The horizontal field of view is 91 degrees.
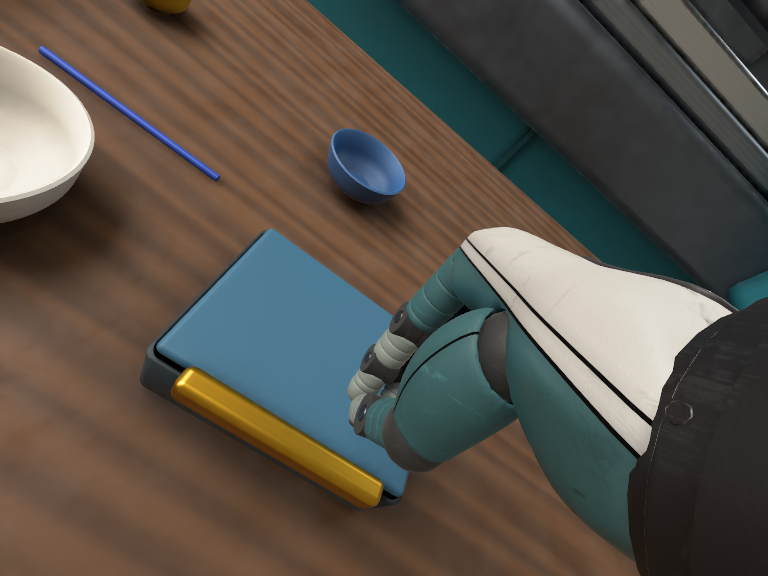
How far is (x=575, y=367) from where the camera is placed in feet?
0.20

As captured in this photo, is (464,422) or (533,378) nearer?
(533,378)

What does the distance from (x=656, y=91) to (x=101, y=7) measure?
3.267ft

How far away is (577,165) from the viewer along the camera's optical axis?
3.136ft

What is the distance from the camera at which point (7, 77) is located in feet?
0.83

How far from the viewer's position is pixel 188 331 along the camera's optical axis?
0.700ft

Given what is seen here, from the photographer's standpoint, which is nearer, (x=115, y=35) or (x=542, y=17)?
(x=115, y=35)

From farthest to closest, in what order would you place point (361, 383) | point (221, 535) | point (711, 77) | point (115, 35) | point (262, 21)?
1. point (711, 77)
2. point (262, 21)
3. point (115, 35)
4. point (221, 535)
5. point (361, 383)

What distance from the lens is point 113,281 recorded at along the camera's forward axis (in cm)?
26.0

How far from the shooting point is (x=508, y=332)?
0.08 m

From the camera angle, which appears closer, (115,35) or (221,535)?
(221,535)

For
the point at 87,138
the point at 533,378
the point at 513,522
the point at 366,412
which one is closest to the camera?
the point at 533,378

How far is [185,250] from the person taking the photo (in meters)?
0.30

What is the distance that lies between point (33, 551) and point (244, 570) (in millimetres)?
103

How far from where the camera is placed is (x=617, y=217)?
3.611ft

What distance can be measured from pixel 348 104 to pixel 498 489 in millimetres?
530

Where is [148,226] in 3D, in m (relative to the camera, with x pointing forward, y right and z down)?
(0.294, -0.185, -0.048)

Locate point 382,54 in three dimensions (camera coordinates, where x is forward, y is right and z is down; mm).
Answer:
(1012, -4, -630)

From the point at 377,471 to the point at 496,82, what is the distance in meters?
0.93

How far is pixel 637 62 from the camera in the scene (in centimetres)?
87.3

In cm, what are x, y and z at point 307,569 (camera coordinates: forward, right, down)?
(23.8, -4.9, 17.9)

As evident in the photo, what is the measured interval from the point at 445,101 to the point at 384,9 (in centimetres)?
26.8

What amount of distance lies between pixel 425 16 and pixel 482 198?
0.51 meters
